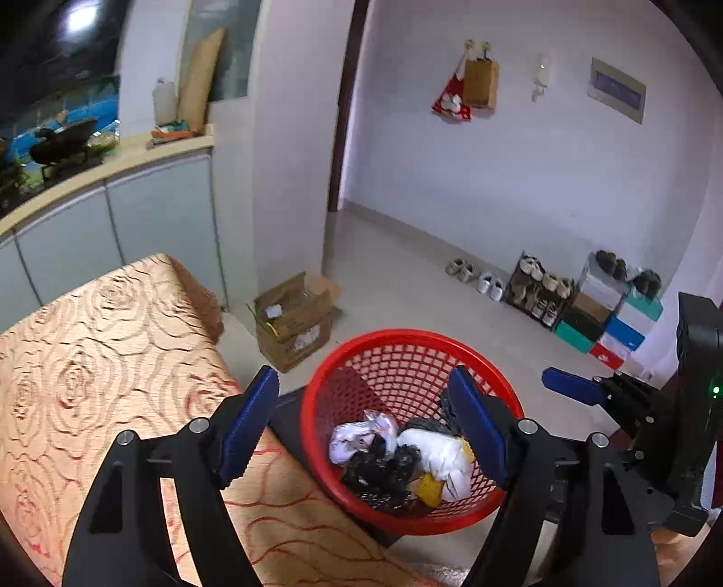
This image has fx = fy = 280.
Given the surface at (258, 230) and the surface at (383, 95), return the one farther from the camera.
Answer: The surface at (383, 95).
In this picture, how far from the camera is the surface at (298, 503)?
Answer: Approx. 14.1 centimetres.
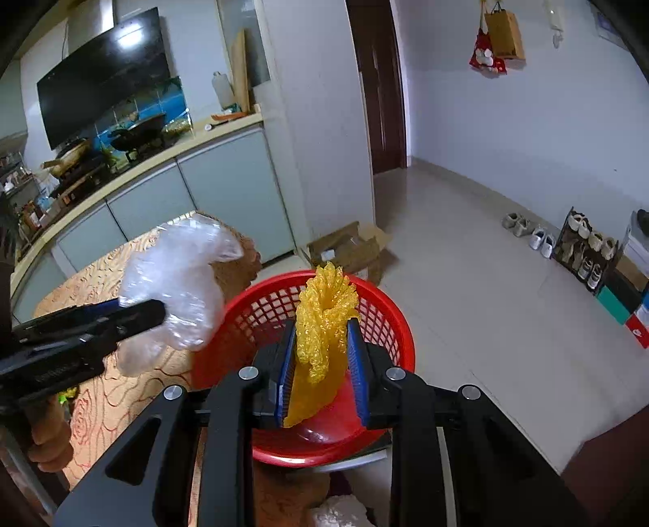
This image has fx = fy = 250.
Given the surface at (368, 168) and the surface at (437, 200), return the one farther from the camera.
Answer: The surface at (437, 200).
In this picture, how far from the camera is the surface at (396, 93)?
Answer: Approx. 165.4 centimetres.
